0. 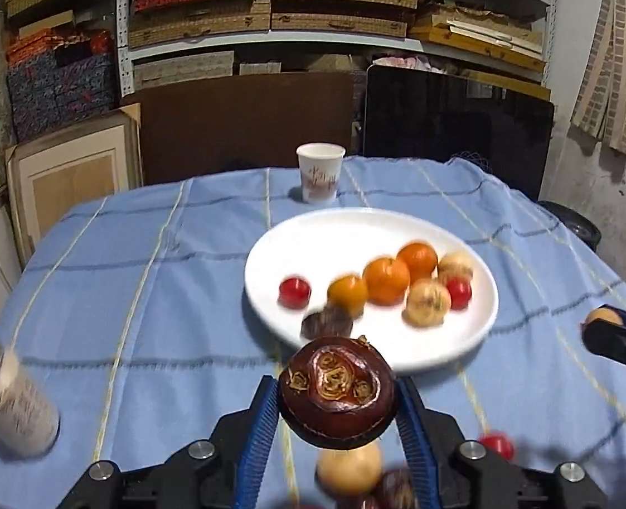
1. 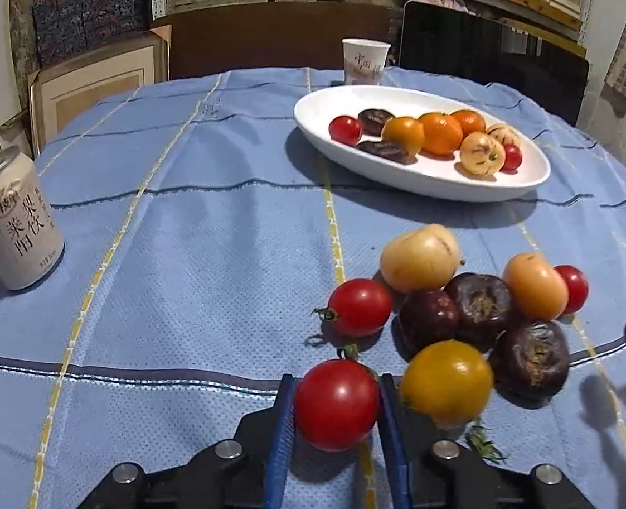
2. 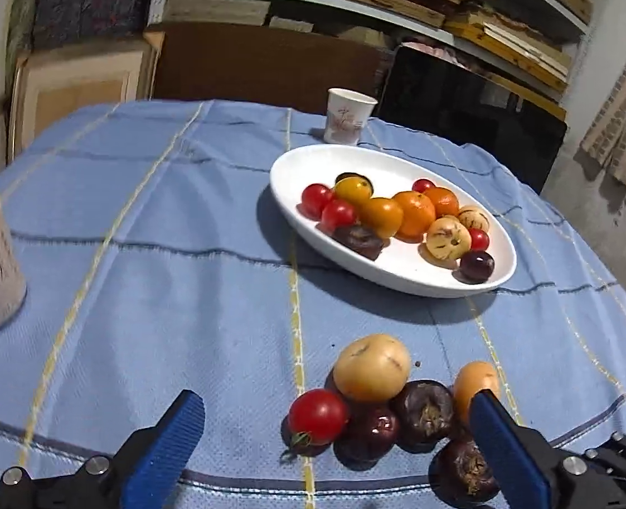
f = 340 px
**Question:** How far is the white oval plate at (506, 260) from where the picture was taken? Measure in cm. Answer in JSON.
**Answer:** {"result_cm": 30}

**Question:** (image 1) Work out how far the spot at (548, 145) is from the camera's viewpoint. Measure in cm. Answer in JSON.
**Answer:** {"result_cm": 38}

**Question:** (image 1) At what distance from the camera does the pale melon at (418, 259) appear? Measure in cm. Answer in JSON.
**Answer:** {"result_cm": 16}

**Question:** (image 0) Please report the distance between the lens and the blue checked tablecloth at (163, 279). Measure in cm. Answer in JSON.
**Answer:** {"result_cm": 37}

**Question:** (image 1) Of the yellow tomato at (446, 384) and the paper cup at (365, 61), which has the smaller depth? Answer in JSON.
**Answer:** {"result": "yellow tomato"}

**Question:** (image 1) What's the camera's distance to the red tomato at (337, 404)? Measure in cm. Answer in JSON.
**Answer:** {"result_cm": 10}

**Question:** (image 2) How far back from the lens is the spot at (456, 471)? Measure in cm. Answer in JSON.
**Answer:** {"result_cm": 14}

